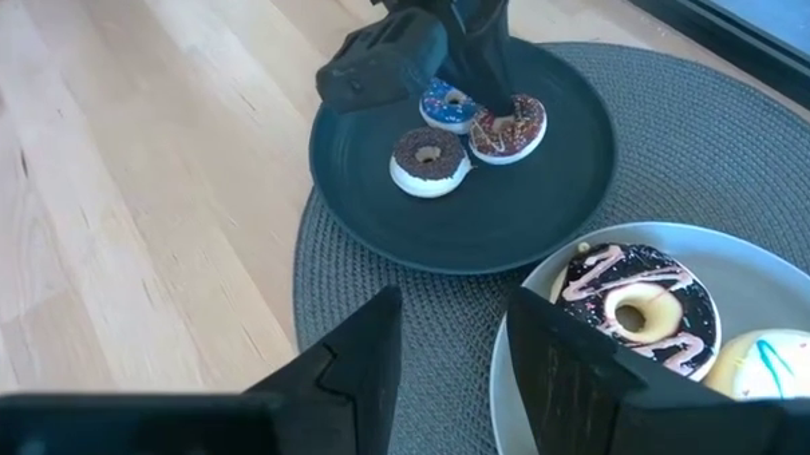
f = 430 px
**Question:** To grab the chocolate-iced donut at column 636, row 311 from the side while staying clear of the blue-iced mini at column 446, row 102, approach from its left or right side, camera's view?
**Answer:** Right

**Question:** If the arm was aimed at the blue-iced mini at column 446, row 102 but stopped at the chocolate-iced donut at column 636, row 311, on which side of its target did it miss, left or right?
**Answer:** Right

**Question:** Suppose a haze effect is added that grows stronger toward the top of the picture; which of the chocolate-iced donut at column 636, row 311 or the blue-iced mini at column 446, row 102 looks hazier?
**Answer:** The blue-iced mini

